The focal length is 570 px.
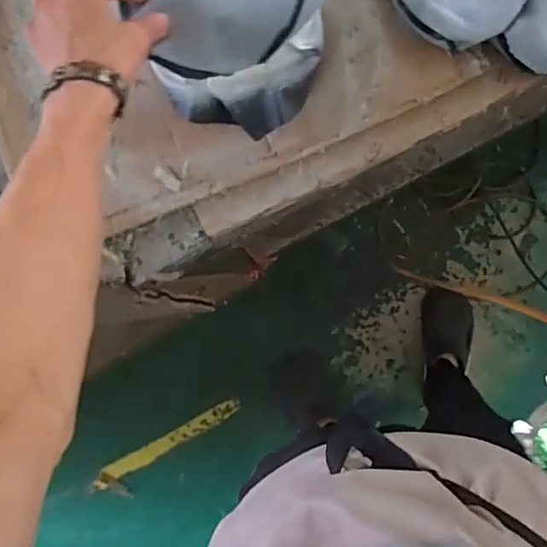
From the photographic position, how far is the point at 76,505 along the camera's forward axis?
153.7 cm

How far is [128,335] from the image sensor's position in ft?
4.790

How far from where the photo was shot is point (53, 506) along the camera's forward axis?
1.527 meters

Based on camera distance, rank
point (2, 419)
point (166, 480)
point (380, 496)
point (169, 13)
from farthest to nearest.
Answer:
point (166, 480)
point (169, 13)
point (380, 496)
point (2, 419)

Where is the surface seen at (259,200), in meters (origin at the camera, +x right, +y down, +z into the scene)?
(-0.012, -0.096, 0.740)

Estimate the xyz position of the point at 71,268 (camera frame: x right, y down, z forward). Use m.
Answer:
(-0.120, -0.006, 0.385)

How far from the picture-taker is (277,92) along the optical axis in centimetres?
63.4

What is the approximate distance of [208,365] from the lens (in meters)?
1.489

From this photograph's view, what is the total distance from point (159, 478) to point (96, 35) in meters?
1.266

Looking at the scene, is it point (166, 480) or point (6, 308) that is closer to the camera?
point (6, 308)

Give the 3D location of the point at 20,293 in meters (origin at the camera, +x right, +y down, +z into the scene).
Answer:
(-0.137, 0.008, 0.357)

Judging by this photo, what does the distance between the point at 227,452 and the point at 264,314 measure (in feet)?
1.152

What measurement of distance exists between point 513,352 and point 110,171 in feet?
3.428

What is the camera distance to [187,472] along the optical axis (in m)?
1.526

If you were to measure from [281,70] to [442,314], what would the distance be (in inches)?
35.99

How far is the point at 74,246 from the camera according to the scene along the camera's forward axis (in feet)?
1.295

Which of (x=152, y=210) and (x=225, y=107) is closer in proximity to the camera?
(x=225, y=107)

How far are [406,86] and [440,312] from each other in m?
0.828

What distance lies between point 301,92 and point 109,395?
1.042 metres

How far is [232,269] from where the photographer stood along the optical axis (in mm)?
1298

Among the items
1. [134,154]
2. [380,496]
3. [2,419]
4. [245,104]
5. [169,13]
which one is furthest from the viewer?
[134,154]

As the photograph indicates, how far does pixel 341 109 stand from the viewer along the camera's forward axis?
0.682 m

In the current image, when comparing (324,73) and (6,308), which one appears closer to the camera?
(6,308)
